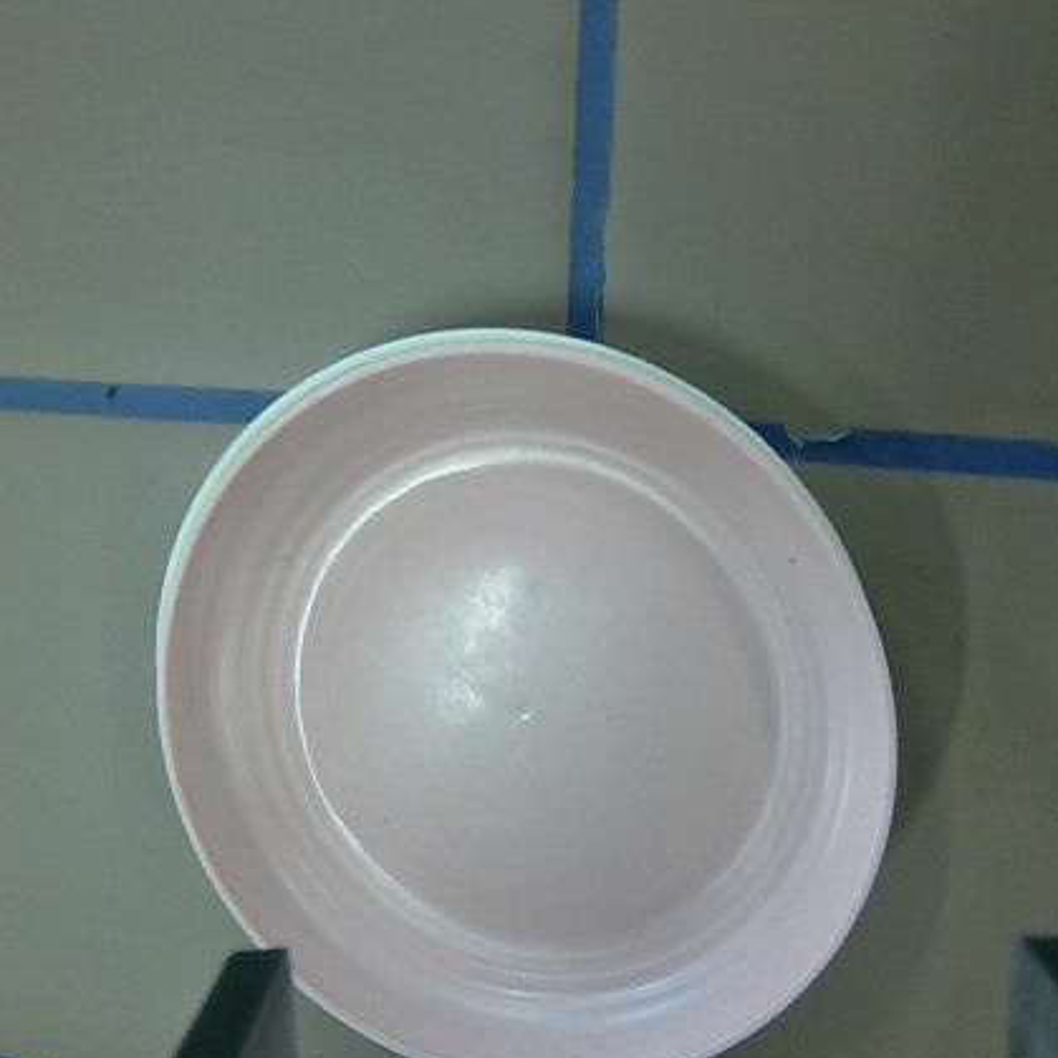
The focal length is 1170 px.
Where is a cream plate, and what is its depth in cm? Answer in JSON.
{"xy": [526, 703], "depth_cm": 33.6}
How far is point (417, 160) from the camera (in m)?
0.315
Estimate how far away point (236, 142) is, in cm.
32.4
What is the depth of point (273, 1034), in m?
0.137
